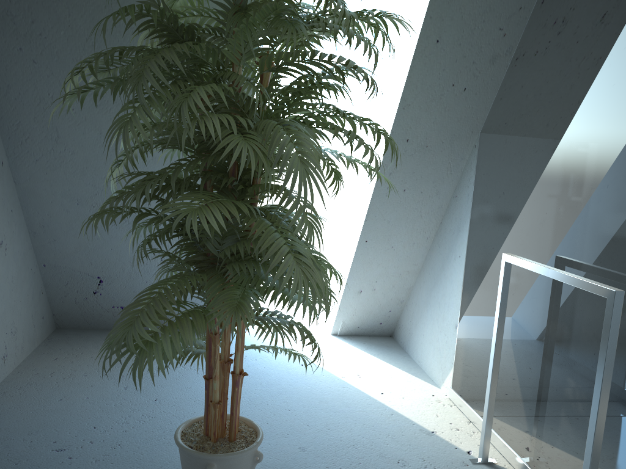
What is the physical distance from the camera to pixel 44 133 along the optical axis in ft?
8.07

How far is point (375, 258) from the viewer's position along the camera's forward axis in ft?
10.6

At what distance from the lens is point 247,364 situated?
3073mm

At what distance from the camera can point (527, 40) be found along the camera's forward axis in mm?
2260

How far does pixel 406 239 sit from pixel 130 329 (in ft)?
6.93

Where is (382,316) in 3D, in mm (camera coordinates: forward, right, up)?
(3638, 466, -552)

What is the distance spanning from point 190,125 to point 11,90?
1.54 metres

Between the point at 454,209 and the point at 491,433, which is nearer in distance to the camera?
the point at 491,433

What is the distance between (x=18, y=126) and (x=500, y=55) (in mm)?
2158

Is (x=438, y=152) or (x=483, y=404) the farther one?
(x=438, y=152)

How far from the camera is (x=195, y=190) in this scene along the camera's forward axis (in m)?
1.57

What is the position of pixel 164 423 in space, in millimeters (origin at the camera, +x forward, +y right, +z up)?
(2326, -639, -812)

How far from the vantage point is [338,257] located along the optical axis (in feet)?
11.9

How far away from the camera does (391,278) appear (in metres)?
3.37

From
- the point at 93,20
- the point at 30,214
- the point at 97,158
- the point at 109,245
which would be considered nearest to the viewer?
the point at 93,20

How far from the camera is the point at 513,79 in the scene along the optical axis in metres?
2.35

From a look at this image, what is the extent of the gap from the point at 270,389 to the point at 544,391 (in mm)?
1325

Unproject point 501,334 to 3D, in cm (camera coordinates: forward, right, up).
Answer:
(213, 74, -39)

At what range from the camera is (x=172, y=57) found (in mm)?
1359

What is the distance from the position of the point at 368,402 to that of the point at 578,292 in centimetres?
123

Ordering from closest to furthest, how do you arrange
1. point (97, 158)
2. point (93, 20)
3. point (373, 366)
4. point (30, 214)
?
point (93, 20) < point (97, 158) < point (30, 214) < point (373, 366)

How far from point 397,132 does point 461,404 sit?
1.37 meters

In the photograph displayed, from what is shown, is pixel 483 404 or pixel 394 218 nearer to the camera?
pixel 483 404
